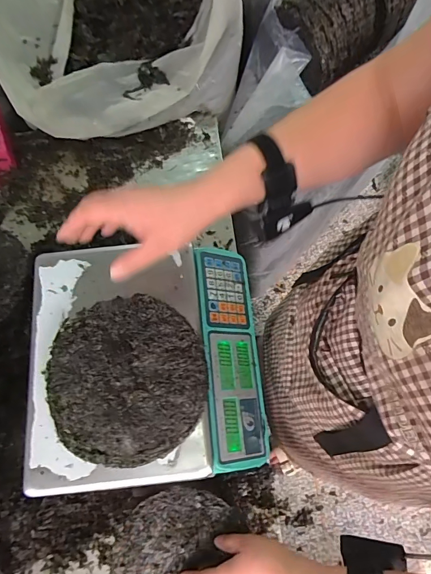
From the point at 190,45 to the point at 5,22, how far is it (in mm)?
385

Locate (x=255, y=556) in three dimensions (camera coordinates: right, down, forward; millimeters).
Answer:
(49, 332, 433)

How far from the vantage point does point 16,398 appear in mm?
645

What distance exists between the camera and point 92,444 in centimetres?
43.0

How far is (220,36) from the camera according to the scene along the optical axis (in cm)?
81.6

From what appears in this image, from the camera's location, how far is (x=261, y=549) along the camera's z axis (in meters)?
0.437

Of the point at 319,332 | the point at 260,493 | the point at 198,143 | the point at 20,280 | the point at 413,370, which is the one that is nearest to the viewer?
the point at 413,370

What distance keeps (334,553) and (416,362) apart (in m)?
1.168

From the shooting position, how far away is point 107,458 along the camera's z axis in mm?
428

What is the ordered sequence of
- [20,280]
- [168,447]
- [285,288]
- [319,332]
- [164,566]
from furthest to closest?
1. [285,288]
2. [20,280]
3. [164,566]
4. [168,447]
5. [319,332]

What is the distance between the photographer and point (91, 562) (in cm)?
57.1

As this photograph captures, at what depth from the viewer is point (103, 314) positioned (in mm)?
481

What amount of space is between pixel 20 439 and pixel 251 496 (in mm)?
409

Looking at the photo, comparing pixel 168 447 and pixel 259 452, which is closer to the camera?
pixel 168 447

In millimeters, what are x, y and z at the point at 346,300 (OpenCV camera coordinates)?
(134, 15, 372)

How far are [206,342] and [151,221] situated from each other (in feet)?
0.696

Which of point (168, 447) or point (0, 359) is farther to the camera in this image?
point (0, 359)

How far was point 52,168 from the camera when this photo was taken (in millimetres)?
835

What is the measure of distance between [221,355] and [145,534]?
10.84 inches

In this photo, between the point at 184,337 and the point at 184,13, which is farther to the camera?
the point at 184,13

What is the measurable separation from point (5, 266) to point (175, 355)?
41.4 centimetres

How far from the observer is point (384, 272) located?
0.747ft

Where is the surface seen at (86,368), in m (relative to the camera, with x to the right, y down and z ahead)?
(-0.161, 0.102, 0.457)
